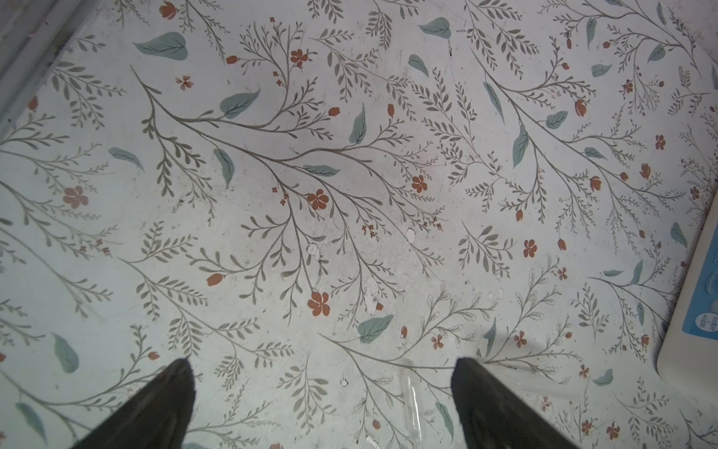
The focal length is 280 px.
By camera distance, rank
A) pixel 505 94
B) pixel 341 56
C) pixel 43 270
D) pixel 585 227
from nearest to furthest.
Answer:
pixel 43 270 < pixel 341 56 < pixel 505 94 < pixel 585 227

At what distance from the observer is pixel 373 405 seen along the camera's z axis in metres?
0.229

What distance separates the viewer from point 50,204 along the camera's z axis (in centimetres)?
15.6

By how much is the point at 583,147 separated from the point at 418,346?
0.840 feet

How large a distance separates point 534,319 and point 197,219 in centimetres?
31.0

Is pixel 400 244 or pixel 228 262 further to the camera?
pixel 400 244

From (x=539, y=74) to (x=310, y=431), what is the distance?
0.368m

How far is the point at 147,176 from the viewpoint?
175 mm

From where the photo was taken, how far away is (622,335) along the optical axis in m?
0.322

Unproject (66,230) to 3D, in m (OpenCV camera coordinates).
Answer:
(-0.191, 0.004, 0.159)

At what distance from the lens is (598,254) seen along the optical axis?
314 mm

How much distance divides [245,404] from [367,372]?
0.311 feet

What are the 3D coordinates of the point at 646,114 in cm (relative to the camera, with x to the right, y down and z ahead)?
(31.3, -11.4, 34.1)

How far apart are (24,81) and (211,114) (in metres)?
0.119

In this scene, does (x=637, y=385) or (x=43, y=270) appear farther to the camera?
(x=637, y=385)

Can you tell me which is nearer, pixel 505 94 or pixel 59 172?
pixel 59 172

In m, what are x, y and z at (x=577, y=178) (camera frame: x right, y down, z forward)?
(0.219, -0.044, 0.307)

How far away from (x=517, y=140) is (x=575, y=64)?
109mm

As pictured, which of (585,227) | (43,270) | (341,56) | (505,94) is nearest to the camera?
(43,270)

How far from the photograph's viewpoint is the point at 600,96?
0.320 meters

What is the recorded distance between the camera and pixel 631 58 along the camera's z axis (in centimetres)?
33.6

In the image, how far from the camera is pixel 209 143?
0.189m

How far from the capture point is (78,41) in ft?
0.532
